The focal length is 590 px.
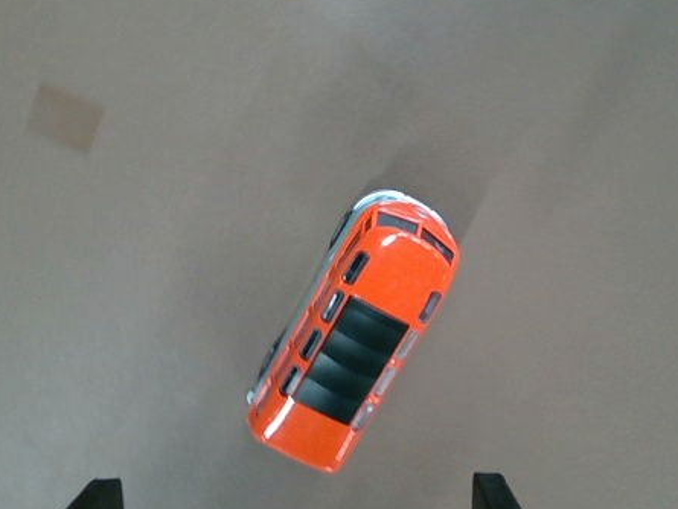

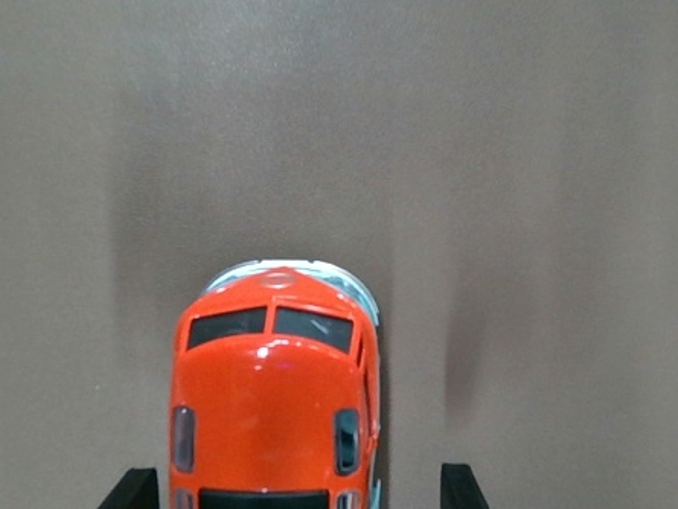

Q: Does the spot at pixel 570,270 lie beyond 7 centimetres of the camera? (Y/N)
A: Y
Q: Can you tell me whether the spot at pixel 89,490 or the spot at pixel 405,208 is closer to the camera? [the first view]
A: the spot at pixel 89,490
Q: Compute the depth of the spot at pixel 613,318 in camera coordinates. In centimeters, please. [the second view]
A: 17.2 centimetres
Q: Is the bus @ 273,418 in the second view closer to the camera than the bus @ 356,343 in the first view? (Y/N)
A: Y
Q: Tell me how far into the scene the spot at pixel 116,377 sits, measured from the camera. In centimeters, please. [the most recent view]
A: 17.4 centimetres
